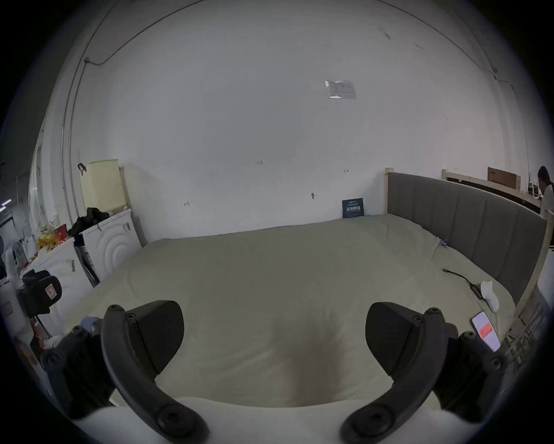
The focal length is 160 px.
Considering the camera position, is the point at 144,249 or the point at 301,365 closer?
the point at 301,365

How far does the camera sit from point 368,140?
1.011 m

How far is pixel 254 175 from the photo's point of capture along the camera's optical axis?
1.113m

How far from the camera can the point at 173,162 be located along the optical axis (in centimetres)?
108.0

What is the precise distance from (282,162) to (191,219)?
2.781ft

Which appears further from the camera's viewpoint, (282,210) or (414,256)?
(282,210)

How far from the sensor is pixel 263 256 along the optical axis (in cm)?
78.6

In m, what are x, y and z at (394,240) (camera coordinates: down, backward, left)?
(0.090, -0.674, -0.578)

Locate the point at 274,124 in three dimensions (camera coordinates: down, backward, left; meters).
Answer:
(-0.674, -1.003, 0.018)

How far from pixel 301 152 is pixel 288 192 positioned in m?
0.301

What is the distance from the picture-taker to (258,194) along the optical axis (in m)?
1.157

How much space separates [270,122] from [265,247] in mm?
829

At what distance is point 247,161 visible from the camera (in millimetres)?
1086

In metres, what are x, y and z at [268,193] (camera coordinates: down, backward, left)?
(-0.203, -1.153, 0.064)

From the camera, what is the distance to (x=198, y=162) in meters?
1.085

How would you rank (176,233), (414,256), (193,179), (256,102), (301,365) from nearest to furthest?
(301,365) < (414,256) < (256,102) < (193,179) < (176,233)

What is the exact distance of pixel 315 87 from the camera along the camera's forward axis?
0.901m

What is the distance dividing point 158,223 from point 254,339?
54.39 inches

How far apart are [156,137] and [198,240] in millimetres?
954

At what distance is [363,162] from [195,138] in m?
1.270

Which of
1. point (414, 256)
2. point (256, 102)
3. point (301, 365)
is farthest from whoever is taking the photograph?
point (256, 102)

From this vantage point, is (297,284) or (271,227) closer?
(297,284)

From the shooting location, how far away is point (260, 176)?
1.117 metres
